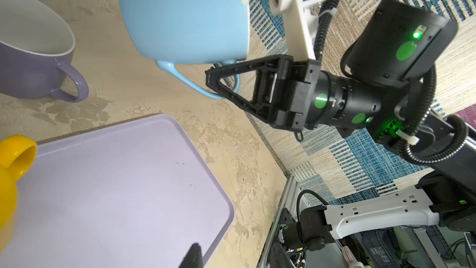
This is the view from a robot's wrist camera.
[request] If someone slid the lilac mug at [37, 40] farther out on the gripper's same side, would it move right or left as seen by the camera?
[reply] Left
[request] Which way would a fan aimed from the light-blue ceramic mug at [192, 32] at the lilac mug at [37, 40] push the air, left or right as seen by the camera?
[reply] Left
